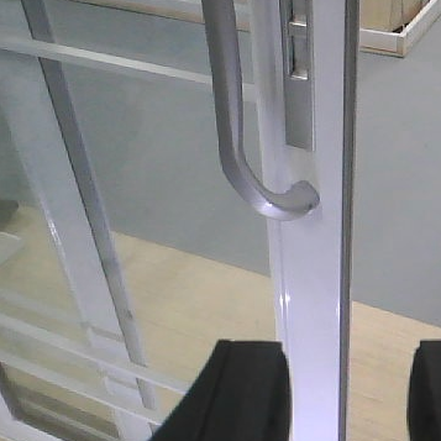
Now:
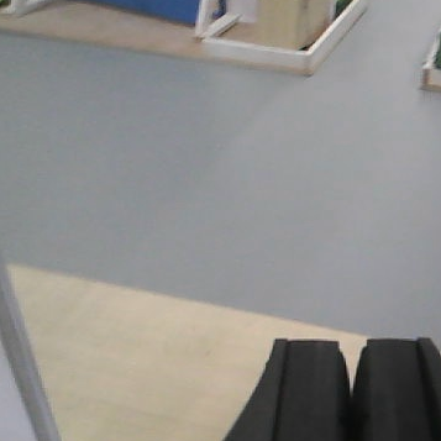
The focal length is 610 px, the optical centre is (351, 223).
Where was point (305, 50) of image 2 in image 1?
[399, 31]
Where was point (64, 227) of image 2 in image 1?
[164, 202]
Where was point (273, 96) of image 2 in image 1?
[365, 79]
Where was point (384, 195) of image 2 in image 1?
out of view
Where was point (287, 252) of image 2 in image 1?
[374, 240]
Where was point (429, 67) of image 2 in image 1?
out of view
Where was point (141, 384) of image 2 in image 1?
hidden
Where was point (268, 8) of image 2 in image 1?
out of view
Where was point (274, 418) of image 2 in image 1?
on the gripper
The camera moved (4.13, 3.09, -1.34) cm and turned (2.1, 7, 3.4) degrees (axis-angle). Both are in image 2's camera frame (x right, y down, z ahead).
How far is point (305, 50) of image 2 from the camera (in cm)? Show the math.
In image 1: (399, 31)
Lens distortion: small
Without the rotation = (399, 31) rotated by (-2.1, -7, -3.4) degrees = (314, 55)
Shift in x = 314 − 305 = 9 px, too small to triangulate
Depth ≈ 283.2 cm
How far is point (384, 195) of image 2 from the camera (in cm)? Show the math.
In image 1: out of view, so can't triangulate
Depth ≈ 194.8 cm
